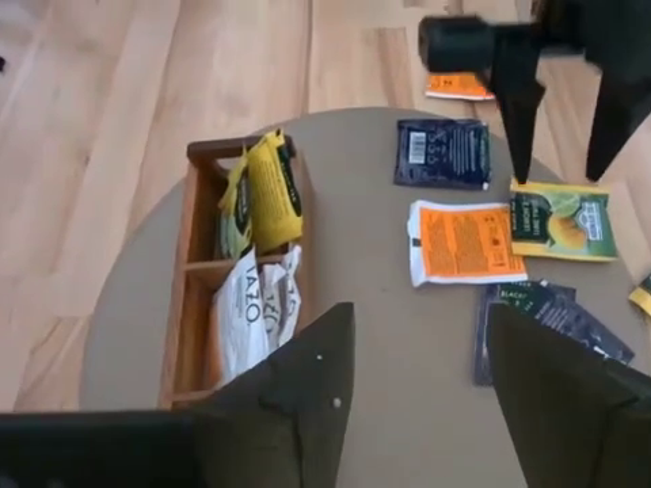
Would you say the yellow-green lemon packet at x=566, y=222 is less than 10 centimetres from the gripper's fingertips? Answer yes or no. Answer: no
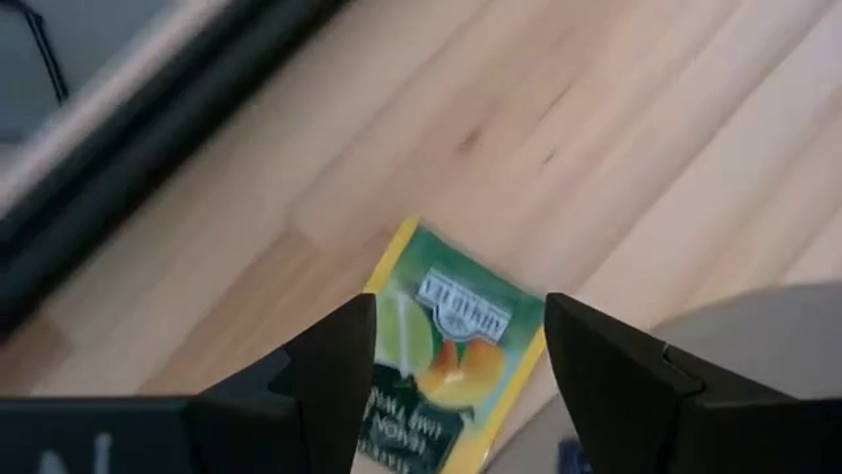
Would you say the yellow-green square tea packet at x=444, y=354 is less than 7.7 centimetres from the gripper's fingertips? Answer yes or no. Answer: yes
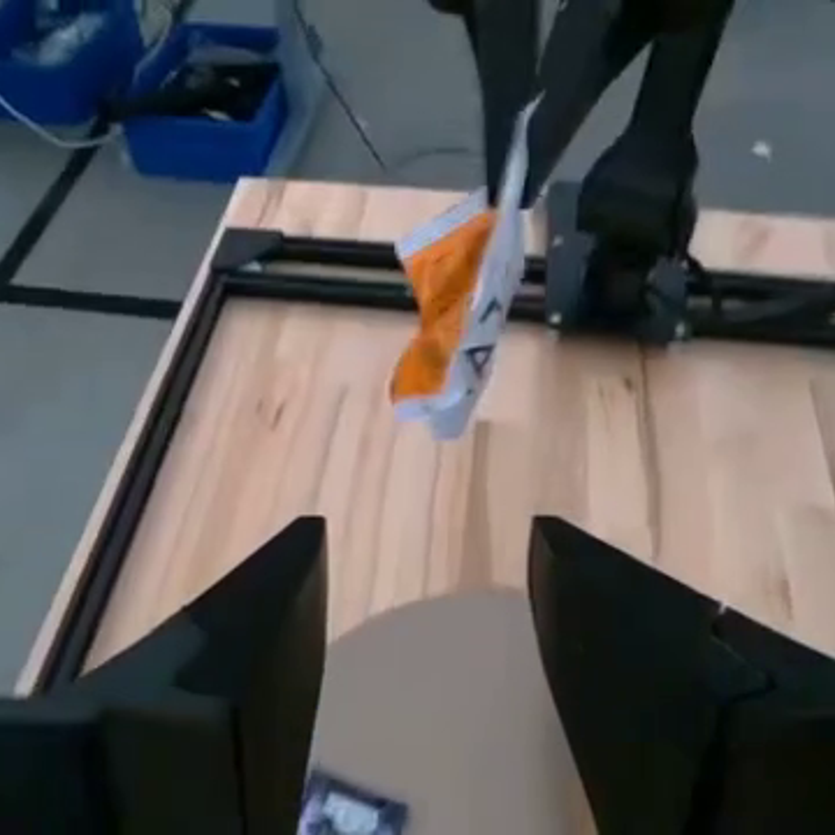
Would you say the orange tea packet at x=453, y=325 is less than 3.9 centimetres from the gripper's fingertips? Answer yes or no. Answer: no
